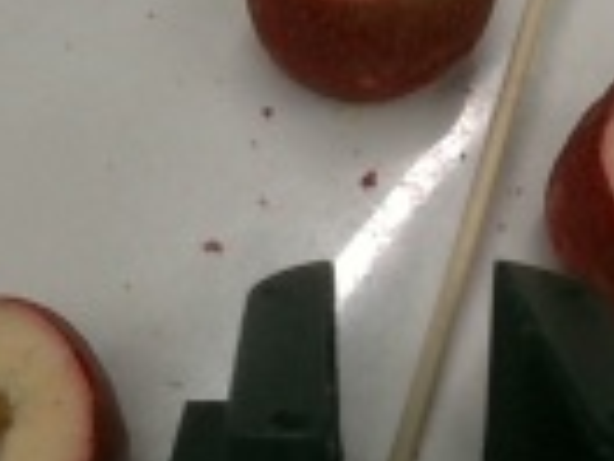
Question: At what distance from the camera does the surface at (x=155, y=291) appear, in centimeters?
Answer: 11.8

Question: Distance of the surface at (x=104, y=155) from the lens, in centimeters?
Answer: 12.6

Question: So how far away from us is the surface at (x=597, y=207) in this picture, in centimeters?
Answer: 10.5

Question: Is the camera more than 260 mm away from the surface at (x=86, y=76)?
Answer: nope

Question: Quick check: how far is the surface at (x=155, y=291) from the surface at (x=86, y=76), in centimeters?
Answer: 3.2

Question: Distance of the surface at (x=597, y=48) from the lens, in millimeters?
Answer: 135

